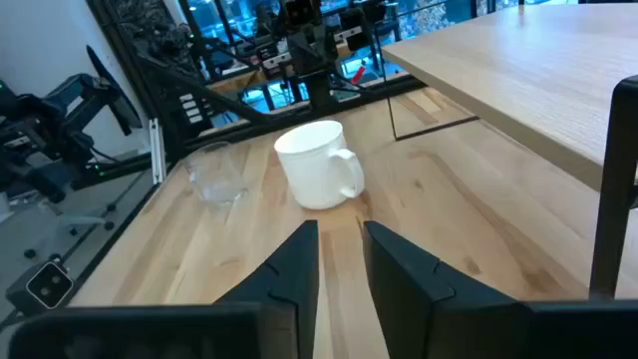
How far would my fingertips travel in a straight line to get to the handle at pixel 351,190? Tell me briefly.

10.8 in from the fingertips.

how far till the fingertips are even with the white mug at pixel 320,164
Tell me briefly.

Close to 10.1 in.

